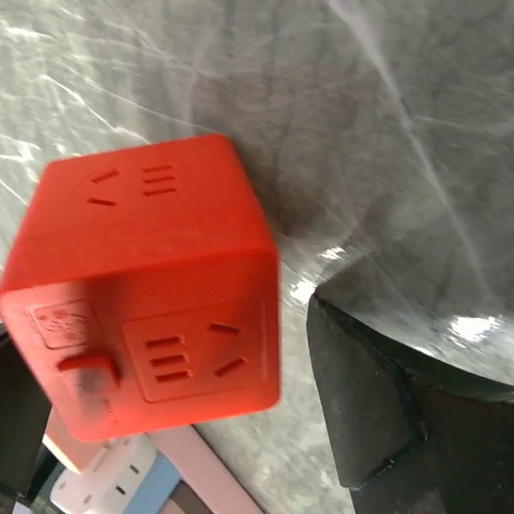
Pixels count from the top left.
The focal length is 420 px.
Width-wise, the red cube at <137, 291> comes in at 0.056 m.
